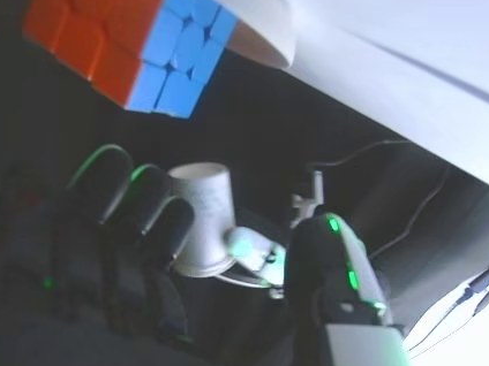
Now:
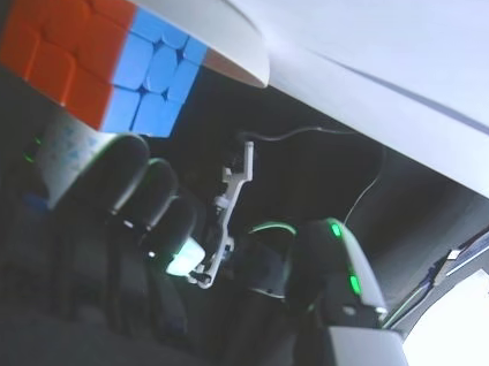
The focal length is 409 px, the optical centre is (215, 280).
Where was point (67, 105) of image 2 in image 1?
[94, 79]
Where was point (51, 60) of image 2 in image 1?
[79, 33]
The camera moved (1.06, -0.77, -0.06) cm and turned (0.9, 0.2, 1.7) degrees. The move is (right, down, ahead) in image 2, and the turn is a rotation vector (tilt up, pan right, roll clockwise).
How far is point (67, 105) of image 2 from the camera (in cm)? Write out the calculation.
In image 1: (94, 79)
Lens distortion: too large to triangulate
Depth by eye ≈ 20.7 cm
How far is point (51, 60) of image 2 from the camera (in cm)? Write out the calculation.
In image 1: (79, 33)
Lens distortion: too large to triangulate
Depth by eye ≈ 20.0 cm
